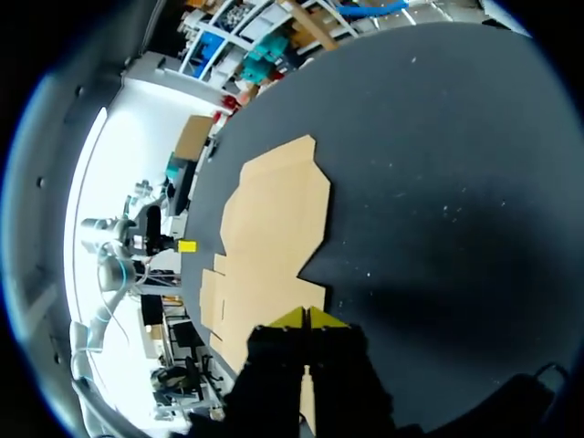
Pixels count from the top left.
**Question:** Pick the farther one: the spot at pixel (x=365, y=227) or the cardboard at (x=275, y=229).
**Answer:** Comparing the cardboard at (x=275, y=229) and the spot at pixel (x=365, y=227), the more distant object is the cardboard at (x=275, y=229).

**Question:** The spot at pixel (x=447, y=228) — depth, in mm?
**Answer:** Measured from the camera, the spot at pixel (x=447, y=228) is 113 millimetres away.

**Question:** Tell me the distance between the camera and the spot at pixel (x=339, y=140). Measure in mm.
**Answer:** The spot at pixel (x=339, y=140) has a depth from the camera of 198 millimetres.

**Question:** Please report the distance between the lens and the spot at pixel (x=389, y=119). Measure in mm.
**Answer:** The image puts the spot at pixel (x=389, y=119) at a depth of 157 millimetres.

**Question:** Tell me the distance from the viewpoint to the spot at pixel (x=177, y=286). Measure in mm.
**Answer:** The camera sees the spot at pixel (x=177, y=286) at a depth of 1575 millimetres.

